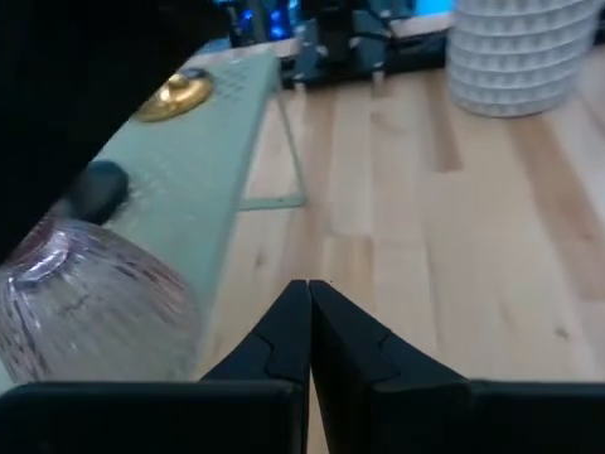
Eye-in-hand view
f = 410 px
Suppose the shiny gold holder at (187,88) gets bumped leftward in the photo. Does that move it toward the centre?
no
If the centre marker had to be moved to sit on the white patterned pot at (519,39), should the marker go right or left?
right
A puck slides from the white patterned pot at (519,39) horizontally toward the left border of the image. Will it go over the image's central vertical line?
yes
